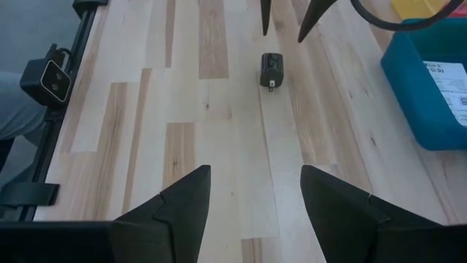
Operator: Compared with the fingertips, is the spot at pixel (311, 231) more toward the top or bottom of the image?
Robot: bottom
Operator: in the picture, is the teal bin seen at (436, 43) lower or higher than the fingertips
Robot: higher
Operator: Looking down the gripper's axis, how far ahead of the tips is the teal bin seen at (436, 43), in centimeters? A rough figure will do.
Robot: 30
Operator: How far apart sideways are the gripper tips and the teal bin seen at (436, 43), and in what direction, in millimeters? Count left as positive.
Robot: -312
